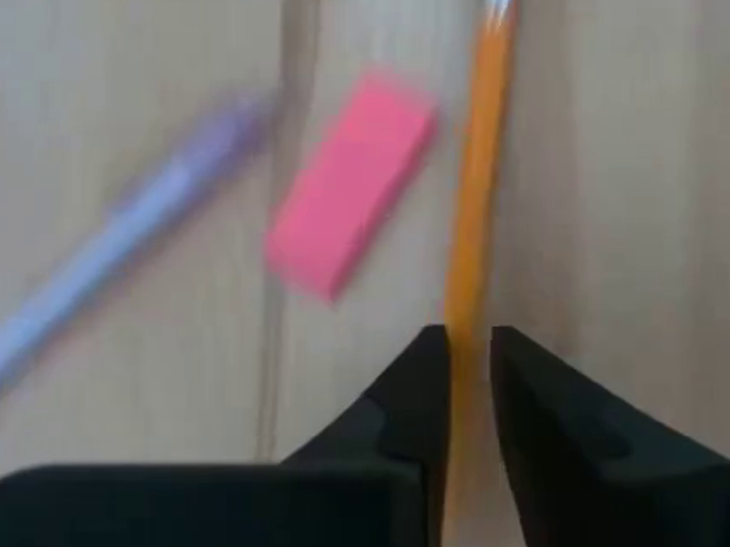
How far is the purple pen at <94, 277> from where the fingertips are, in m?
0.093 meters.
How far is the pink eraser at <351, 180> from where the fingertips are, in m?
0.046 meters.
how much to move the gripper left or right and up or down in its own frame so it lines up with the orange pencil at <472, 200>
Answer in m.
Right: 0.001 meters; up: 0.026 meters.
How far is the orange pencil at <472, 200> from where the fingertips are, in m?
0.033 meters.
